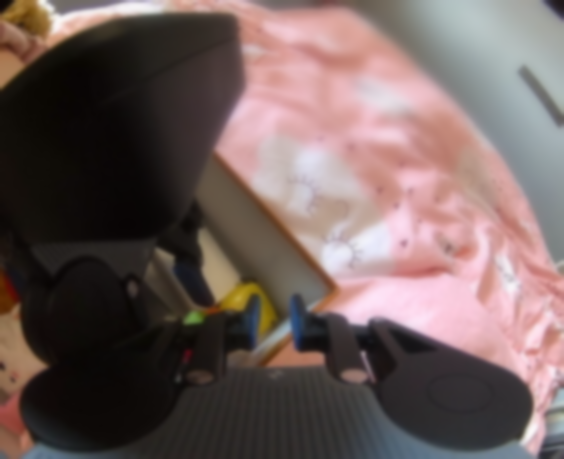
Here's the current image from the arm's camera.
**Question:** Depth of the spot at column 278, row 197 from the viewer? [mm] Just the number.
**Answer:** 319

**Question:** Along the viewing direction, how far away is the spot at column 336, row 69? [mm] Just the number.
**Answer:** 526

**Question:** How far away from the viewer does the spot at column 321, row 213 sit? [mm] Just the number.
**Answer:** 330

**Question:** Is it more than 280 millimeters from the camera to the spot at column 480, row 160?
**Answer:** Yes

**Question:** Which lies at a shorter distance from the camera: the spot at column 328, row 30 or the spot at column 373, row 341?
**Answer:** spot at column 373, row 341

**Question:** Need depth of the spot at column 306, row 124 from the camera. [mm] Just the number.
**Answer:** 363

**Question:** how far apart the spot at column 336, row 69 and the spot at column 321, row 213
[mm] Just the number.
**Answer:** 426

